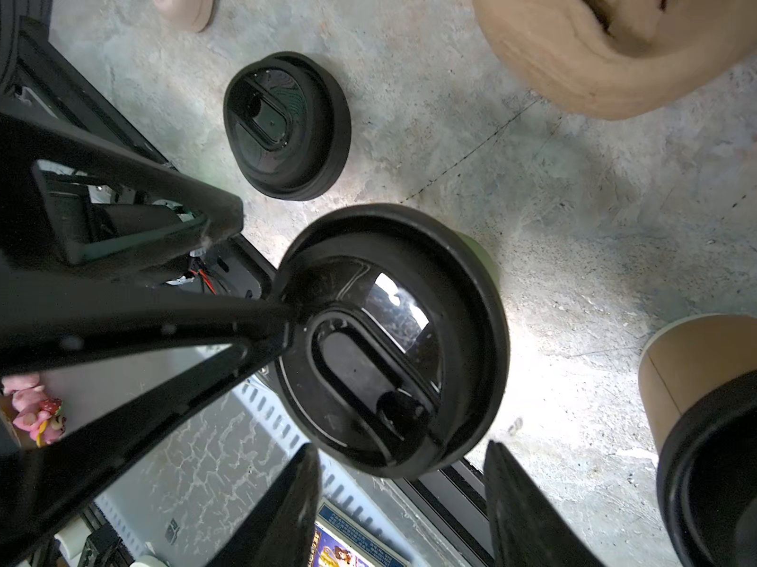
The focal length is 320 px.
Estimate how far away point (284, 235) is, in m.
0.26
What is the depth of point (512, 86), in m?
0.18
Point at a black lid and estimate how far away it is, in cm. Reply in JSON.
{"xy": [285, 101], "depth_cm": 20.1}
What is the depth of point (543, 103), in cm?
17.2
